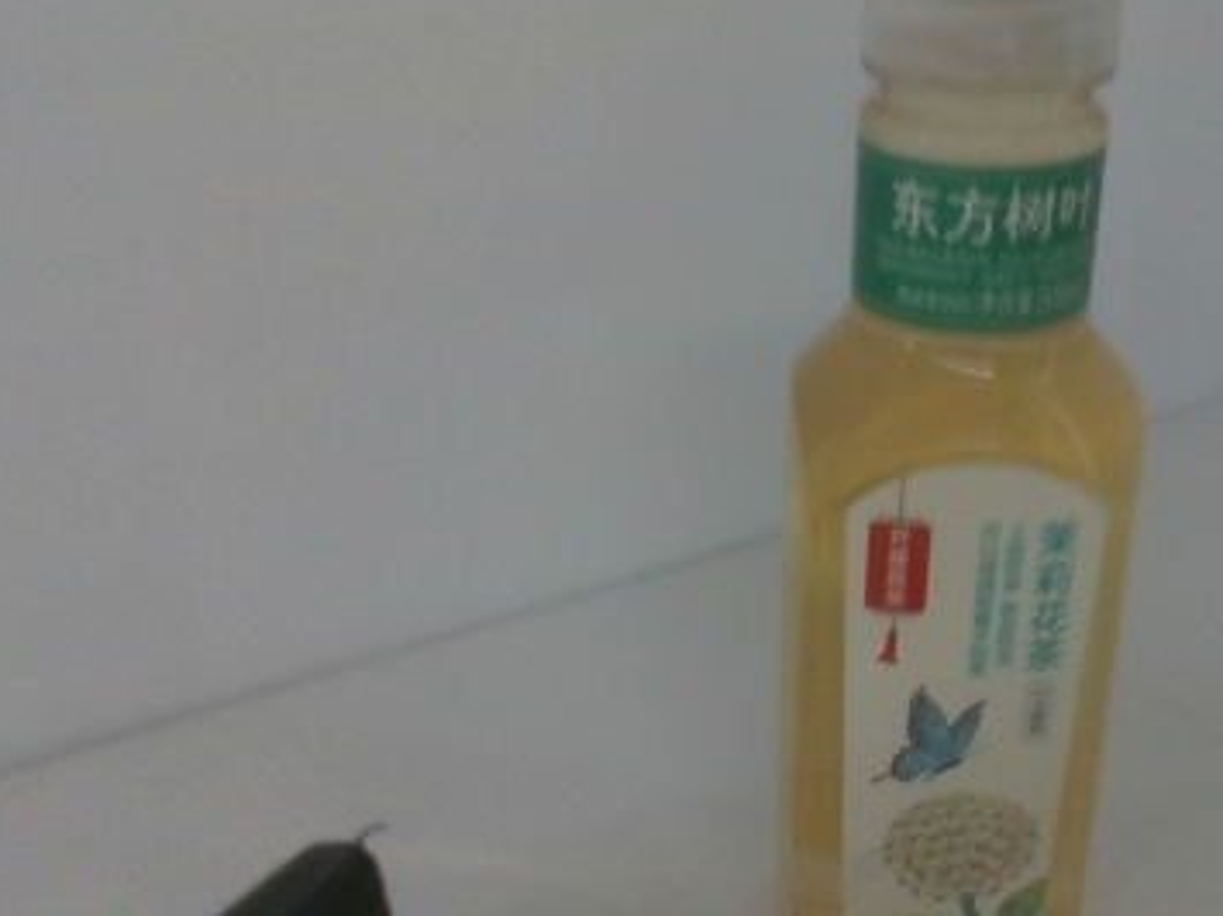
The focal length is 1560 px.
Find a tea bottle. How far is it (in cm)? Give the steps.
Position in the image: (956, 528)
Endpoints: (795, 476), (1136, 483)
Apparent size = √((1136 - 795)² + (483 - 476)²) = 341 px
Real size ≈ 5.7 cm
Distance = focal length × real size / apparent size = 1560 × 5.7 / 341 = 26.1 cm
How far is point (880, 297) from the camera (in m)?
0.258
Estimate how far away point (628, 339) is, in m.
0.428
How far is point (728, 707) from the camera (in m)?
0.408
